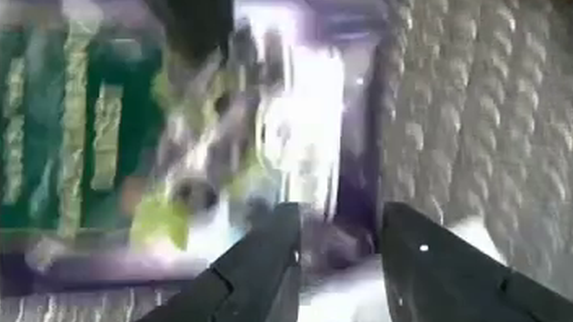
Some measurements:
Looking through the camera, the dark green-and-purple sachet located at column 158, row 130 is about 138 mm away.
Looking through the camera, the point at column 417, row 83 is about 128 mm away.
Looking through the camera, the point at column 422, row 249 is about 83 mm away.
